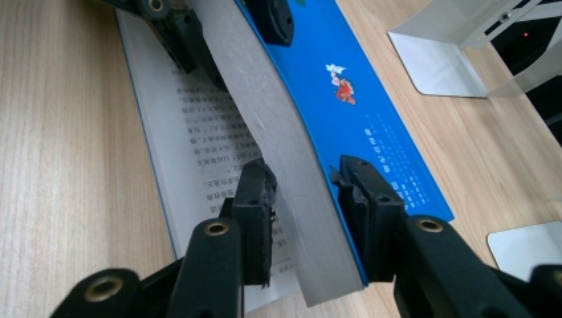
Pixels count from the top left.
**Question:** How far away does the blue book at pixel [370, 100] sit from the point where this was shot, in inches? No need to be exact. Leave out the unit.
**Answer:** 8

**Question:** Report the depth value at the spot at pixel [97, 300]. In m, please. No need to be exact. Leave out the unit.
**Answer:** 0.05

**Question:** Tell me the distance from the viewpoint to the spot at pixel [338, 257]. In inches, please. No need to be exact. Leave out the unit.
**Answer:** 3

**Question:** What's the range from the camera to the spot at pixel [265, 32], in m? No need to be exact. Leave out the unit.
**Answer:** 0.15

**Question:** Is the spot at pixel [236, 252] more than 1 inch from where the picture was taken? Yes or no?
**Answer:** Yes

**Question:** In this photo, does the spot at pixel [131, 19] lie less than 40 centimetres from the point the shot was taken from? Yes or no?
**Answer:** Yes

